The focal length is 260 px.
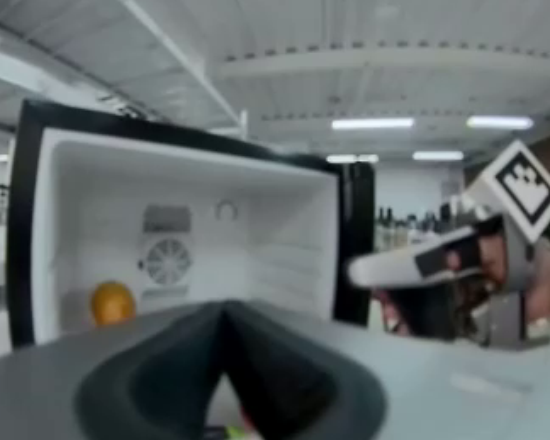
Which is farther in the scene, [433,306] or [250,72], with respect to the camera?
[250,72]

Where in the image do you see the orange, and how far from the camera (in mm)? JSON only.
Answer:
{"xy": [112, 303], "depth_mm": 293}

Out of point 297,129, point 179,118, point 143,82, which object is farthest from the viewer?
point 297,129

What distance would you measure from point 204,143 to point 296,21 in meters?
2.40

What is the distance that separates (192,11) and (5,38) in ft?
5.35

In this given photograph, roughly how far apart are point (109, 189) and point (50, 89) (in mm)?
344

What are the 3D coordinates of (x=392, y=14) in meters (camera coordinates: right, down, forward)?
(1.136, -1.727, 1.790)

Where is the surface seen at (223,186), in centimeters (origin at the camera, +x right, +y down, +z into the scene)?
(-9.4, -6.2, 46.2)

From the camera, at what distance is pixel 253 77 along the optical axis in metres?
2.67

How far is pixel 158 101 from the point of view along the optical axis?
1384 mm

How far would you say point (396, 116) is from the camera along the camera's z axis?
393.0cm

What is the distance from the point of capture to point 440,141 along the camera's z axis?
5305 mm

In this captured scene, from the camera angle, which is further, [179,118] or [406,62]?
[406,62]

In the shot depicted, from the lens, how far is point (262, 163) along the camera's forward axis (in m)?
0.29

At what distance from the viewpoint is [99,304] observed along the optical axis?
0.29 m

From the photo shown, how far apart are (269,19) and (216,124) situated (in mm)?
1117

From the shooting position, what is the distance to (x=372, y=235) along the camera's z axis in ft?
1.27

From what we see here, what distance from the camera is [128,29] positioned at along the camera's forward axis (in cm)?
67.9
